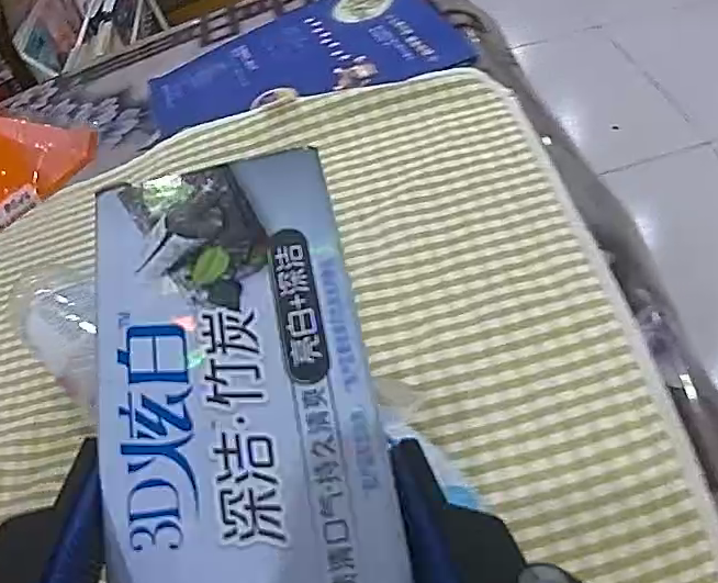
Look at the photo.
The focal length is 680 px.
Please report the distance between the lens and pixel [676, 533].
~24.8 centimetres.

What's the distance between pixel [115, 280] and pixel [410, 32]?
~47.1 centimetres.

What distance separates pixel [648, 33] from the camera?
~172.5 centimetres.

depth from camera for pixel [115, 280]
~11.9 centimetres.

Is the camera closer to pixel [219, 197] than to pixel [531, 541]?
Yes.

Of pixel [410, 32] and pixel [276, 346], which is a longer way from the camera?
Pixel [410, 32].

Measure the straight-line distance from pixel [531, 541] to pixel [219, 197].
~21.0 centimetres.

